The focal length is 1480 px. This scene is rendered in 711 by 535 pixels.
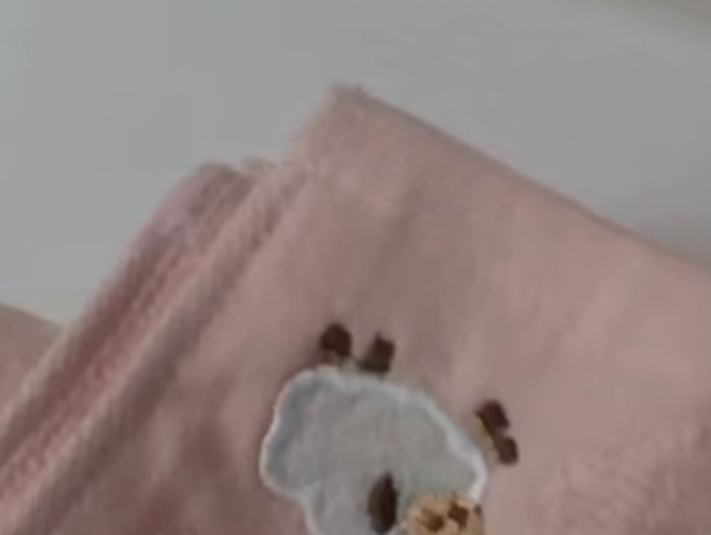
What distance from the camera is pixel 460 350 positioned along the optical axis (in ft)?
0.586

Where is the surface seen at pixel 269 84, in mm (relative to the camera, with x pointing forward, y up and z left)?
(252, 30, 14)

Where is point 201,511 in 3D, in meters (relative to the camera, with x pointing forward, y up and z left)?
(0.179, -0.030, 0.019)

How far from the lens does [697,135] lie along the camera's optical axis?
223 mm

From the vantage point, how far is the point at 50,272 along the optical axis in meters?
0.257

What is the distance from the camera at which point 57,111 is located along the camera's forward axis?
10.44 inches

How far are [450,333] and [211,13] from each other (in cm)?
10.2

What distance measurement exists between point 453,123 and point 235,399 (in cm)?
7.4

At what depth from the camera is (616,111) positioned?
9.00 inches

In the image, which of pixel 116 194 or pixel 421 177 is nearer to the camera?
pixel 421 177

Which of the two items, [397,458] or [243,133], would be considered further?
[243,133]

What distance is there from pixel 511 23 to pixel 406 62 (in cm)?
1.8

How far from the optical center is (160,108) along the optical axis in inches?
10.15

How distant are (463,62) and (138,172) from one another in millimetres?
59

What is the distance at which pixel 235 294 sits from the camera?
184mm

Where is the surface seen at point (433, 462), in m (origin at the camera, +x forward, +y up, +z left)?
(0.174, -0.023, -0.009)

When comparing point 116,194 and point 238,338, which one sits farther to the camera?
point 116,194

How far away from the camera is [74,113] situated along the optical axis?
26.4 centimetres

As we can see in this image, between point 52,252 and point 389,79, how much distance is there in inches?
2.58

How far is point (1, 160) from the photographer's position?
0.267 meters
